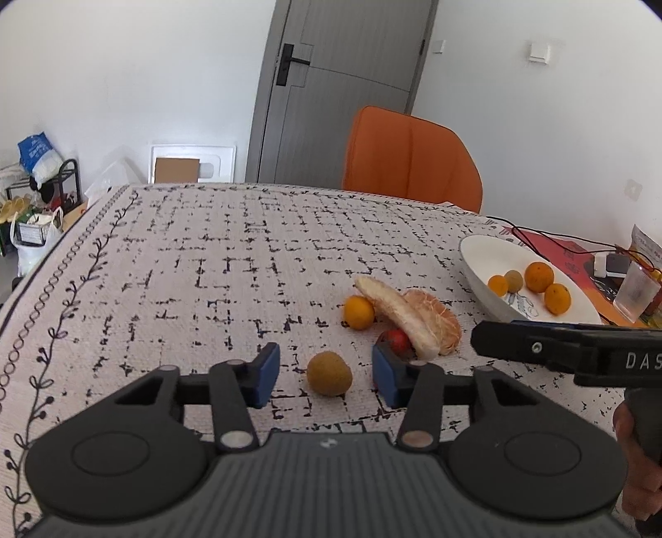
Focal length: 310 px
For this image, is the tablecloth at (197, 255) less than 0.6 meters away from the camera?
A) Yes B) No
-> A) Yes
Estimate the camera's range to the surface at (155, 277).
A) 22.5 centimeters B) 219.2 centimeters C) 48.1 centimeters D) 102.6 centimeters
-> A) 22.5 centimeters
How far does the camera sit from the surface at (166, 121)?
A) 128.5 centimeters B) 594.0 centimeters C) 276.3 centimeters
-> A) 128.5 centimeters
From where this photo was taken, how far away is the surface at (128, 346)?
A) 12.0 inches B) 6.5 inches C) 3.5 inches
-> B) 6.5 inches
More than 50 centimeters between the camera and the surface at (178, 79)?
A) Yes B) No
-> A) Yes
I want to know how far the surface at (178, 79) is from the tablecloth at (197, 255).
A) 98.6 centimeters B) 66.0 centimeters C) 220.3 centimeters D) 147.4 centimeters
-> D) 147.4 centimeters
